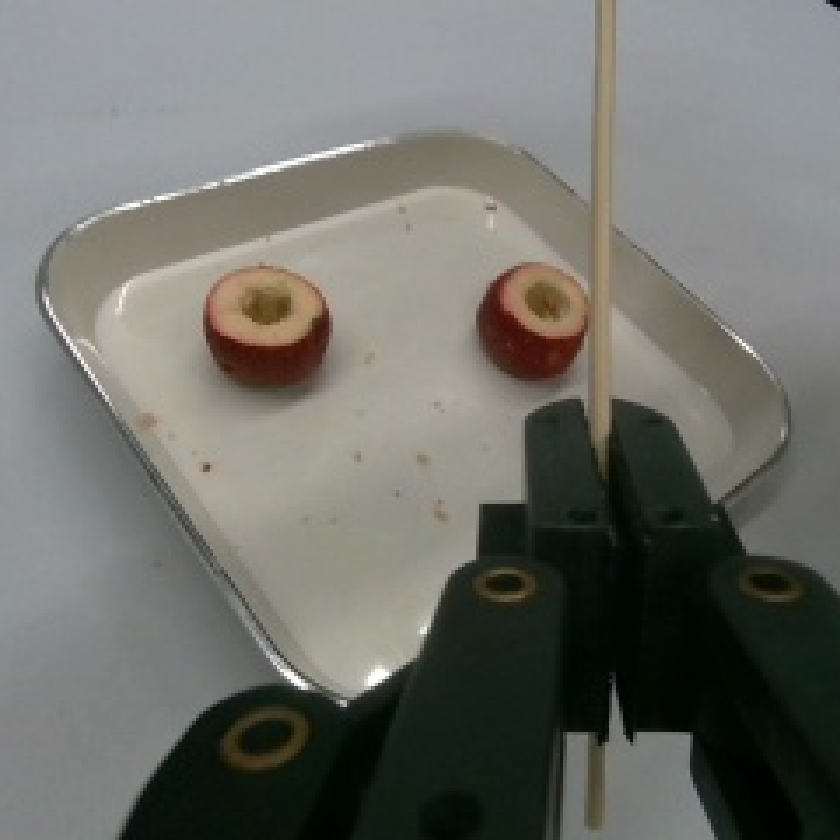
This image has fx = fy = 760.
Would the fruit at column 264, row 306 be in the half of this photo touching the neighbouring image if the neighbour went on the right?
no

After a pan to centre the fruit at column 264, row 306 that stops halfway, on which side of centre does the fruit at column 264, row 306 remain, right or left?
left

